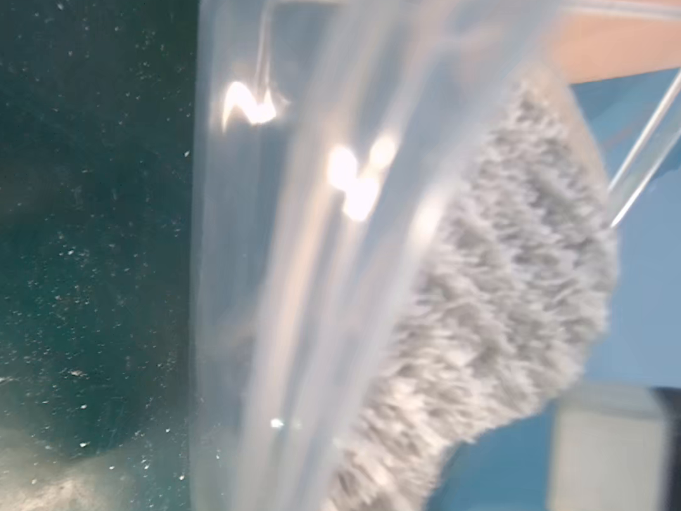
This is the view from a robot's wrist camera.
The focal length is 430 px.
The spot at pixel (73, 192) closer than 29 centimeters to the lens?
Yes.

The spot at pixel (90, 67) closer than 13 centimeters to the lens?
No.

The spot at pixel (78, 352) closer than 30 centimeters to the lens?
Yes.

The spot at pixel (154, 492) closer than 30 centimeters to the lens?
Yes.

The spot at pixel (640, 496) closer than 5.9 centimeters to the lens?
No.

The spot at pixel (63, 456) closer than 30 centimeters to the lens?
Yes.

